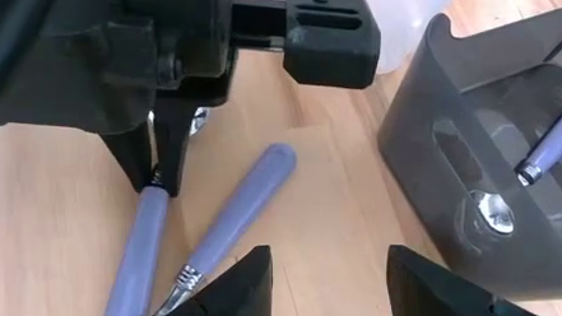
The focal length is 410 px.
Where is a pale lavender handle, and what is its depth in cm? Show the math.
Location: (272, 168)
Edges: (194, 269), (289, 147)
Span in the image = √((289 - 194)² + (269 - 147)²) = 155 px
Real span ≈ 8.4 cm
Distance from the camera = focal length × real span / span in the image = 410 × 8.4 / 155 = 22.2 cm
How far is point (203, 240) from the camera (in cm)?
20.2
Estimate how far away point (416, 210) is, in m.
0.234
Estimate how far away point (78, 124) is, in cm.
11.9
